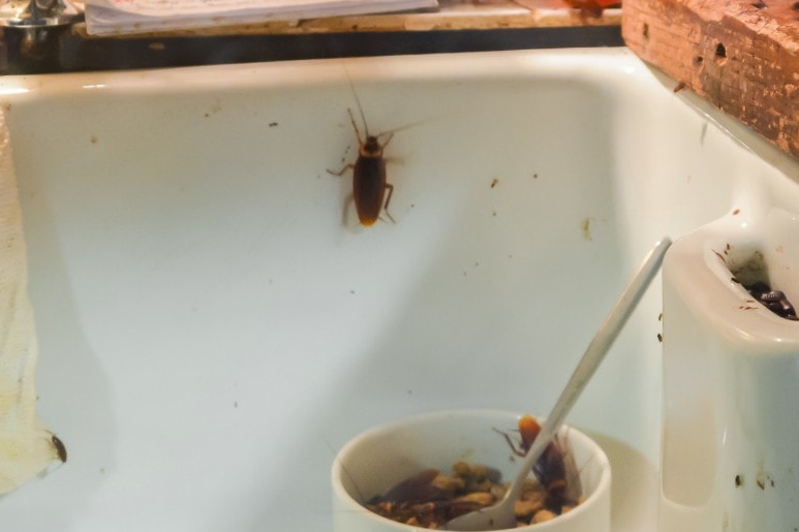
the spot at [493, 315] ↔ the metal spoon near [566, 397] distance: 11.0 centimetres.
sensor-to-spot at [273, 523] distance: 66.9 centimetres.
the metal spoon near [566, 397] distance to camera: 57.6 centimetres.
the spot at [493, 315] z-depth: 68.1 centimetres.
